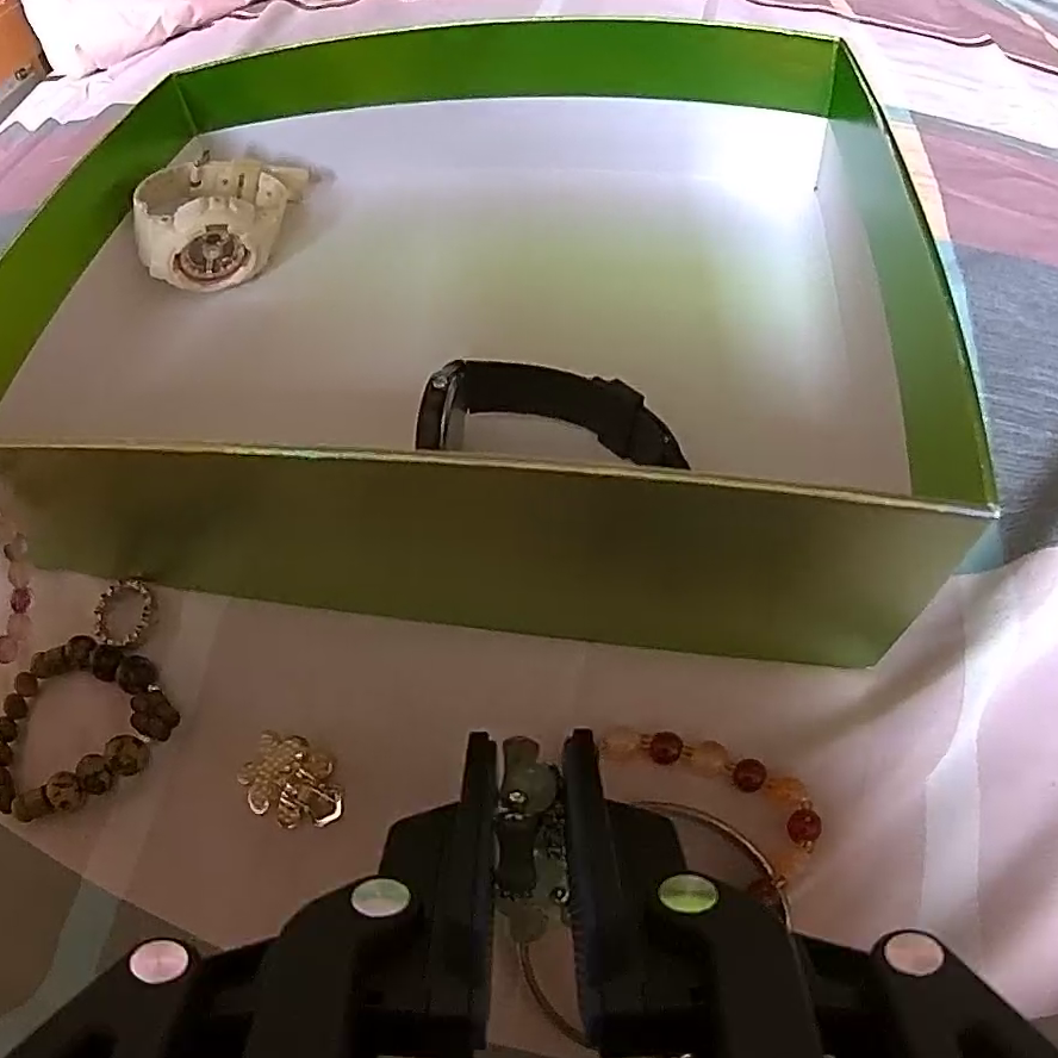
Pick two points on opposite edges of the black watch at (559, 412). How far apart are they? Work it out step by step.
Physical span ≈ 6.2 cm
Opposite edges: (420, 403), (662, 420)
Span in the image = √((662 − 420)² + (420 − 403)²) = 243 px
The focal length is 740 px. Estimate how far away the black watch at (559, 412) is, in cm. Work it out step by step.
Distance = focal length × physical span ÷ span in the image = 740 × 6.2 ÷ 243 = 18.9 cm
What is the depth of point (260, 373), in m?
0.236
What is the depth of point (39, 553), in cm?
19.7
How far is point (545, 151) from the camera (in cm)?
26.4
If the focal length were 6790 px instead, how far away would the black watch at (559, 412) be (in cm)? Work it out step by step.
Distance = focal length × physical span ÷ span in the image = 6790 × 6.2 ÷ 243 = 173.2 cm
